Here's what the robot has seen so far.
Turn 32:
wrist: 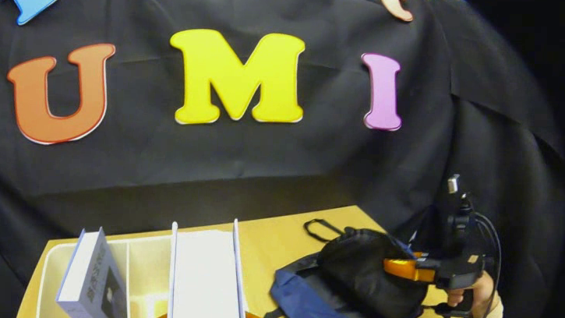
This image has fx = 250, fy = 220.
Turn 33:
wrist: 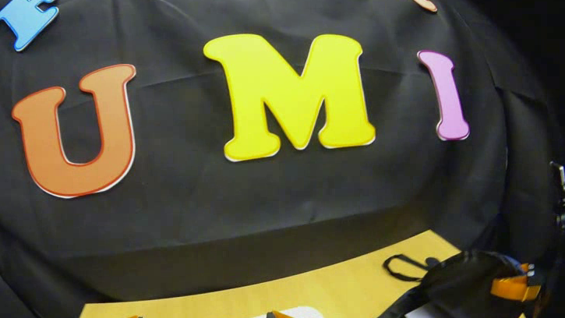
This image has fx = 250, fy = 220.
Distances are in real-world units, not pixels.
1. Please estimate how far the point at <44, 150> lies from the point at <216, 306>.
It's about 55.5 centimetres.
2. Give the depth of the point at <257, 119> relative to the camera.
49.3 centimetres, roughly.
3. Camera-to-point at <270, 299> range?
Around 47.4 centimetres.
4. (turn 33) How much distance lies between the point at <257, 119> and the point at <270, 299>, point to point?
Roughly 44.5 centimetres.
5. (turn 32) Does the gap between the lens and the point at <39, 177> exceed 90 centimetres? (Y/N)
N
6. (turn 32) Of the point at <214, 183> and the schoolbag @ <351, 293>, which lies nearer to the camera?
The schoolbag @ <351, 293> is in front.
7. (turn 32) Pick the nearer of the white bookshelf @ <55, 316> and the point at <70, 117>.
The white bookshelf @ <55, 316> sits closer.
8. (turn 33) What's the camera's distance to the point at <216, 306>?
Close to 44.5 centimetres.
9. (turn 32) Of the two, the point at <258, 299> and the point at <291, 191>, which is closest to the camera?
Looks like the point at <258, 299>.
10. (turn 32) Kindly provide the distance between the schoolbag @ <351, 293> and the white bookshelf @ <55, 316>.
56.1 centimetres
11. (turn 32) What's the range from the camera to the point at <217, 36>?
Close to 52.9 centimetres.
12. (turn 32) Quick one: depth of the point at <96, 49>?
The depth is 41.1 centimetres.
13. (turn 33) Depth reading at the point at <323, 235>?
Close to 57.4 centimetres.
